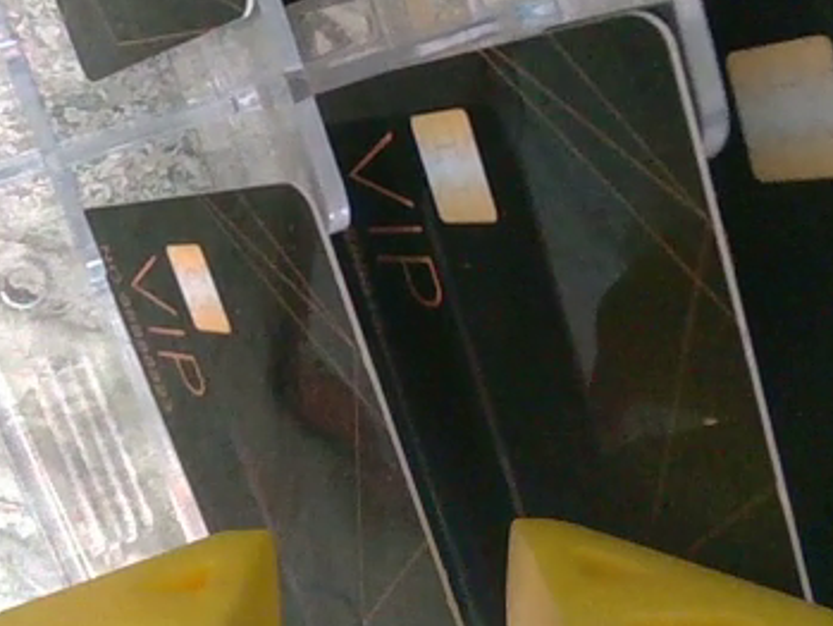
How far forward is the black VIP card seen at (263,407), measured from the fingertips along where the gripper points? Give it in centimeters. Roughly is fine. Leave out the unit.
2
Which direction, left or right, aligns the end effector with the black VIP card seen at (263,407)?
left
